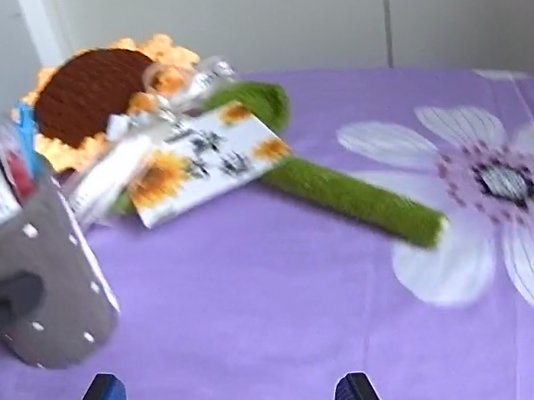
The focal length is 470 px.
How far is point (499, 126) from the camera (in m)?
0.34
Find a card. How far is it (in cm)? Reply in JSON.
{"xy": [221, 150], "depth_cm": 32.4}
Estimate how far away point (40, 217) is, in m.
0.20
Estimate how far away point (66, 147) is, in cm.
37.5
